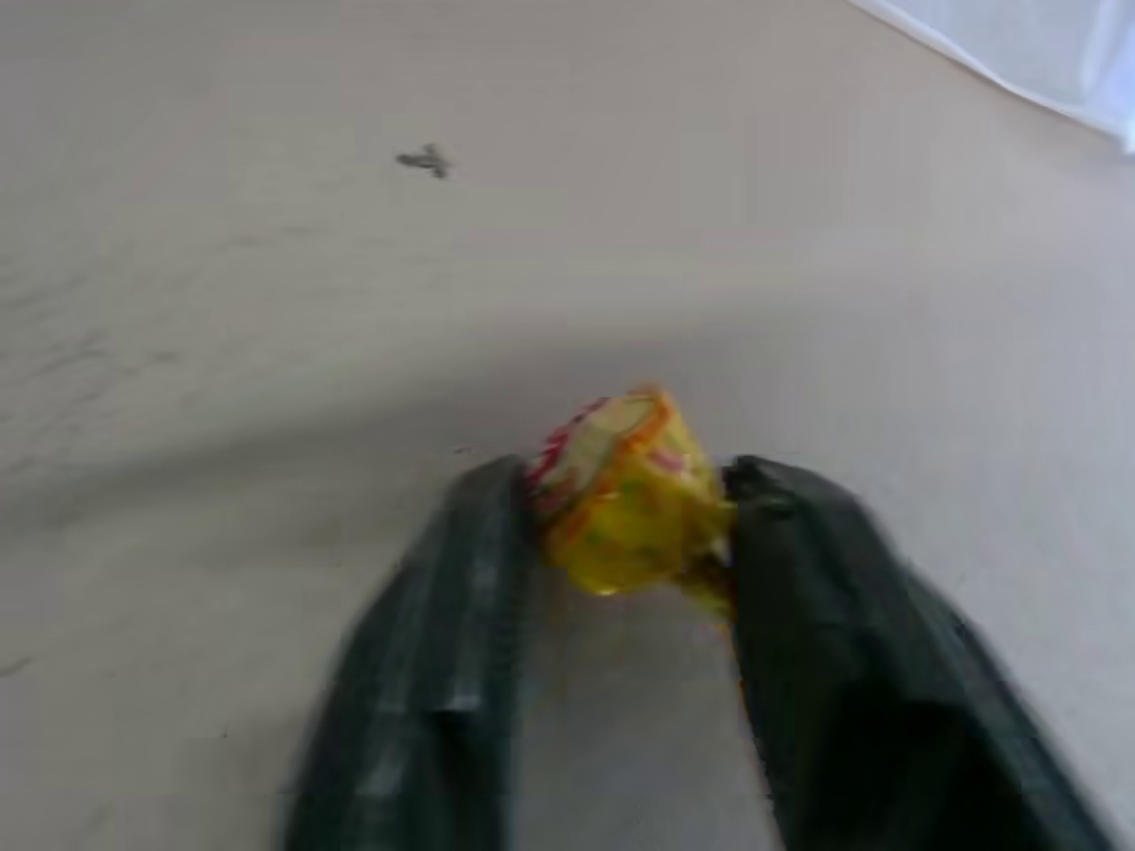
the small yellow wrapped candy how wide
Measure in millimeters. Leave out the unit. -> 26
The small yellow wrapped candy is how far from the camera? Measure in millimeters. Leave out the unit. -> 88
